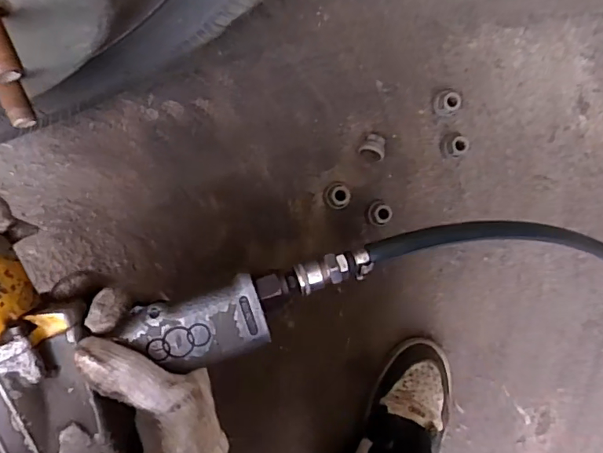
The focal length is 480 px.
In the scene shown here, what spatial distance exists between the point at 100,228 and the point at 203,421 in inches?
12.56

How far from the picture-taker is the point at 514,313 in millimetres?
643

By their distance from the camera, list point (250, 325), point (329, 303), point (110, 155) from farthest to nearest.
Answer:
point (329, 303)
point (110, 155)
point (250, 325)

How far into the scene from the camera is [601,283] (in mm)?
655

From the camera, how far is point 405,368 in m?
0.58

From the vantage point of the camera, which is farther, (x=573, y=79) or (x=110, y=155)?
(x=573, y=79)

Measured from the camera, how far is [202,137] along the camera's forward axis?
21.94 inches

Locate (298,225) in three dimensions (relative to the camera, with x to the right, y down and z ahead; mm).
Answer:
(-3, -1, 586)

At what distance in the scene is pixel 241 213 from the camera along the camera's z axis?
57.1 cm

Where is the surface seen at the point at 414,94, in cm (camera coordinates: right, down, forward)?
(14.0, -16.4, 59.9)

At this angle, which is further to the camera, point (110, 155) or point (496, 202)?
point (496, 202)

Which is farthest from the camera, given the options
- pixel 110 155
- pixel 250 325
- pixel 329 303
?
pixel 329 303

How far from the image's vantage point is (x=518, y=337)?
2.112 feet

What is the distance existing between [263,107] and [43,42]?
1.115 feet

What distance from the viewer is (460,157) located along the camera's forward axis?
0.62m

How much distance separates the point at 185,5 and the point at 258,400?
0.44 meters

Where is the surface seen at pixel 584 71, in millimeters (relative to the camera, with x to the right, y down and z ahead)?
(365, -199, 625)

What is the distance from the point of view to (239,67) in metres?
0.56

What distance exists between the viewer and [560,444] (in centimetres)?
65.6

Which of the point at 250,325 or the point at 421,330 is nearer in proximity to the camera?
the point at 250,325

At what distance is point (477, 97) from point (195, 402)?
0.51 metres

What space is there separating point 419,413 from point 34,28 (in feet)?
1.75

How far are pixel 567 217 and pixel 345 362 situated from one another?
0.35 meters
